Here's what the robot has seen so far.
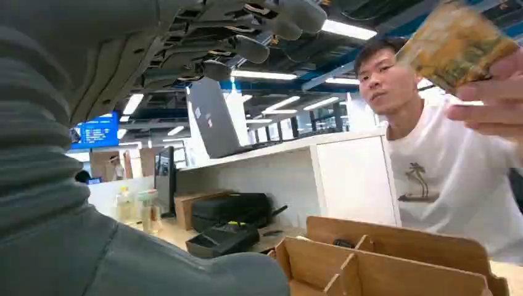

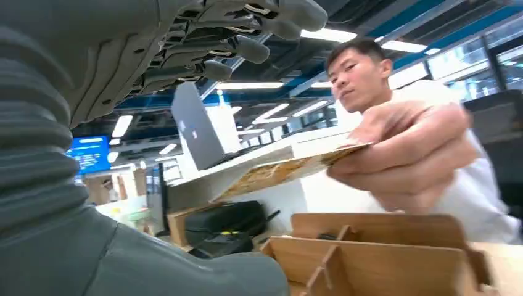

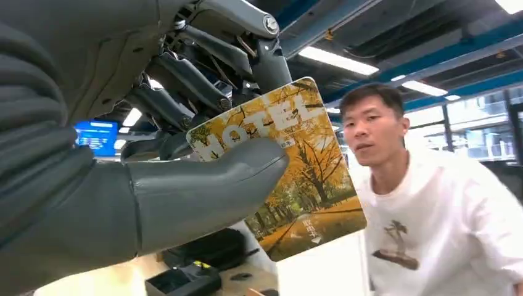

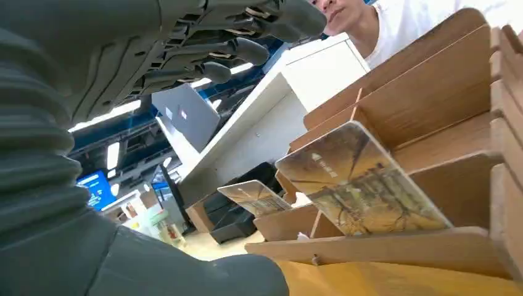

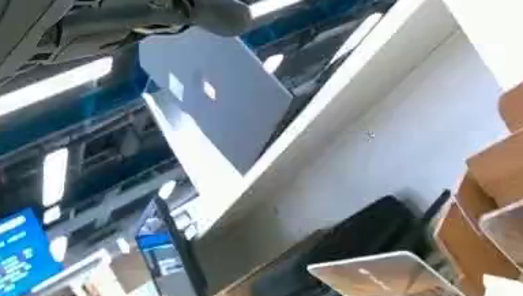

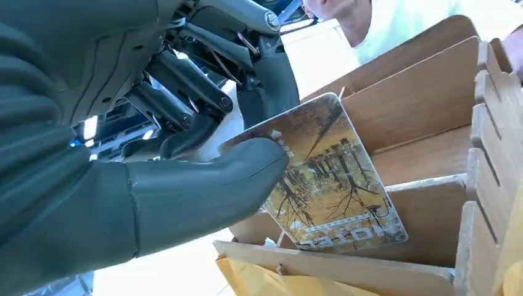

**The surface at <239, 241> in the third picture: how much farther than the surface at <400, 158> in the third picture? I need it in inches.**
The surface at <239, 241> in the third picture is 4.6 in farther back.

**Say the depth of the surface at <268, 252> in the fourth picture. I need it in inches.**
Around 8.3 in.

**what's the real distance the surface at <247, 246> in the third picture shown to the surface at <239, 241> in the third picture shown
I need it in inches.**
Somewhere around 1.1 in.

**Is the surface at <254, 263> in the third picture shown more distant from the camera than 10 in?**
yes

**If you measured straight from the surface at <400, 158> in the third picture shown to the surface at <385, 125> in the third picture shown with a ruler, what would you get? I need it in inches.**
Somewhere around 3.7 in.

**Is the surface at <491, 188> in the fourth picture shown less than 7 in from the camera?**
yes

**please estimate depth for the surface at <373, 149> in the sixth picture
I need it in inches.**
It's 8.4 in away.

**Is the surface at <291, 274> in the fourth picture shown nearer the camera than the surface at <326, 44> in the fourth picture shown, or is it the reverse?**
The surface at <291, 274> in the fourth picture shown is in front.

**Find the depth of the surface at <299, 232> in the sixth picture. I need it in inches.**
Maybe 5.1 in.

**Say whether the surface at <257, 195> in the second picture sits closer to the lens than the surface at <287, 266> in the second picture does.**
no

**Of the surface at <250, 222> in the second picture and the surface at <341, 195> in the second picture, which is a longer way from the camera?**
It's the surface at <250, 222> in the second picture.

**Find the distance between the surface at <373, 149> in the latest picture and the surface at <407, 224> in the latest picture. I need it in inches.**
Roughly 4.2 in in a straight line.

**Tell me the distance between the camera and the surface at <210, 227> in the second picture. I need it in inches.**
The surface at <210, 227> in the second picture sits about 29.7 in away.

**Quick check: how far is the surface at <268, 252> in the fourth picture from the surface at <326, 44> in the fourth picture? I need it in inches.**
15.3 in

